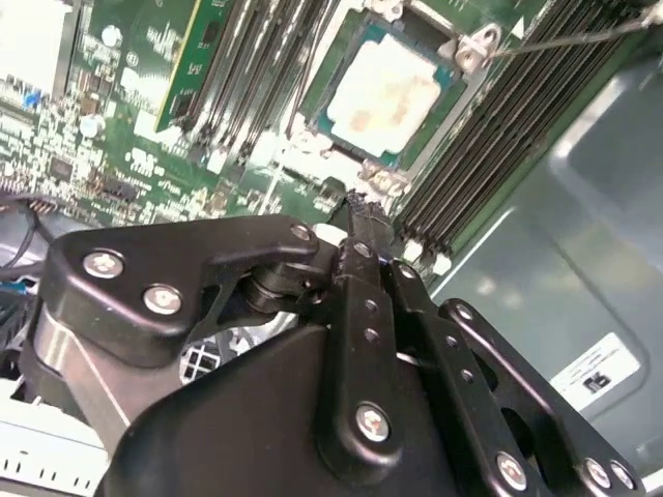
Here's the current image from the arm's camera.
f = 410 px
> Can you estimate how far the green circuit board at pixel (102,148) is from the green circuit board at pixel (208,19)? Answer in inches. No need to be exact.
4 inches
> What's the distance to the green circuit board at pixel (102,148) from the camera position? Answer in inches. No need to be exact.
Somewhere near 8 inches.
